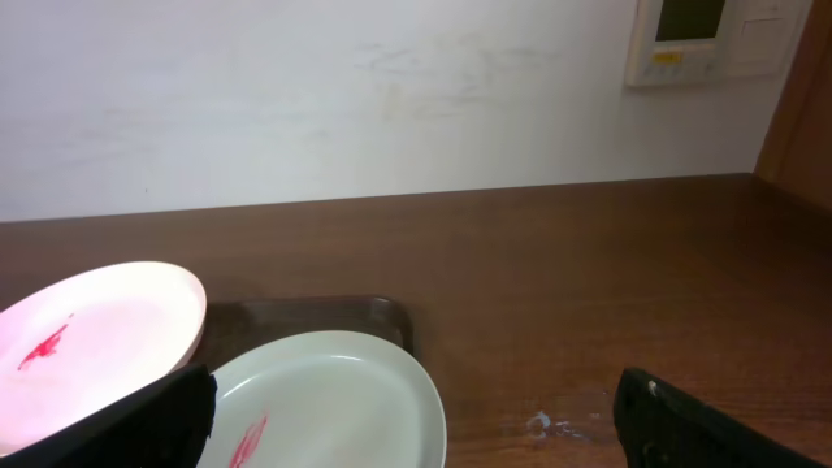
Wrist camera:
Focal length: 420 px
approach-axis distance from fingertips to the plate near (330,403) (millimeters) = 151
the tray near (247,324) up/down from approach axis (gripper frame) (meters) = down by 0.16
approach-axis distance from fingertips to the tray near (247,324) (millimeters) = 239
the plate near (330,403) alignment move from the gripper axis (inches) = left by 2 / down by 7
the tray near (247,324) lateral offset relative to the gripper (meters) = left by 0.15
